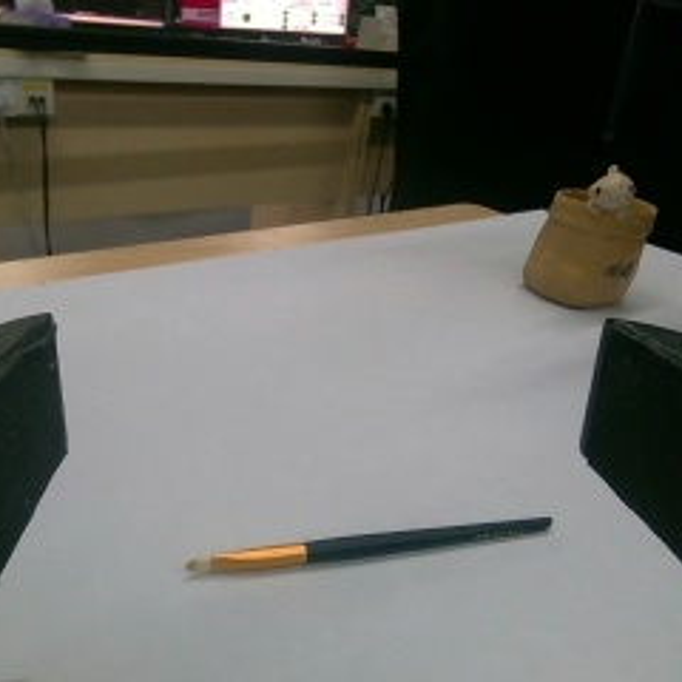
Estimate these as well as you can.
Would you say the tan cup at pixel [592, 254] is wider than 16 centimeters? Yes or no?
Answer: no
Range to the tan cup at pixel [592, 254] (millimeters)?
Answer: Estimated at 457 millimeters.
